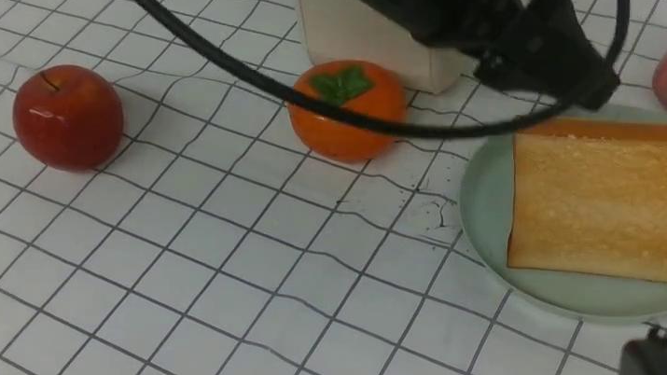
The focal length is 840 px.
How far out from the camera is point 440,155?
64.1 centimetres

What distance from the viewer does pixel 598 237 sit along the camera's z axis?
1.742 ft

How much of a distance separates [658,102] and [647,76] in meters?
0.03

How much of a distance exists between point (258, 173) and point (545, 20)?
12.41 inches

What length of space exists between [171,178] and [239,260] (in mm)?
110

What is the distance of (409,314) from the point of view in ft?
1.81

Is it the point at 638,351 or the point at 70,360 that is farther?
the point at 70,360

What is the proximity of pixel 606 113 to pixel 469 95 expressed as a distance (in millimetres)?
108

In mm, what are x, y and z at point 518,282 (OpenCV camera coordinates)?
(121, 62, 551)

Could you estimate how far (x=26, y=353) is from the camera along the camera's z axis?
0.59 metres

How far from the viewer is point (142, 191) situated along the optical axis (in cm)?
67.0

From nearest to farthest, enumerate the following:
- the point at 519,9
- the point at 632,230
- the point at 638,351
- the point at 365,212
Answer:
the point at 638,351, the point at 519,9, the point at 632,230, the point at 365,212

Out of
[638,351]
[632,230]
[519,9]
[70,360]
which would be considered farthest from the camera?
[70,360]

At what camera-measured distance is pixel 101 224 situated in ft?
2.15

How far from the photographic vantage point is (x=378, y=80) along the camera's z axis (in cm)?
62.4

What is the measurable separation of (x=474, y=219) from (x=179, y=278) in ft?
0.70

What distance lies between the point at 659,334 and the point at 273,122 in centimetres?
34.0

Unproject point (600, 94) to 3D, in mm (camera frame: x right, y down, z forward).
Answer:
(138, -48, 439)

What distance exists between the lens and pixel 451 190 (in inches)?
24.17

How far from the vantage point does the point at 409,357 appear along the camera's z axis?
0.53 meters

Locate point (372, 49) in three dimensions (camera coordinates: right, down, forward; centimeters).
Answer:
(3.0, -10.5, 64.5)

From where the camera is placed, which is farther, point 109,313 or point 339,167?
point 339,167

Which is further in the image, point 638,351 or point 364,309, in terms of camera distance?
point 364,309
